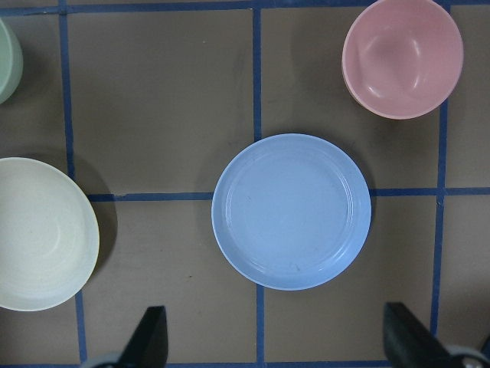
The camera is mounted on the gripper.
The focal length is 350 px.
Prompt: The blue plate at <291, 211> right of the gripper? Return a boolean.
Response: True

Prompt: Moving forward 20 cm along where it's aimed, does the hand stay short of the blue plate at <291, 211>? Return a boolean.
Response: True

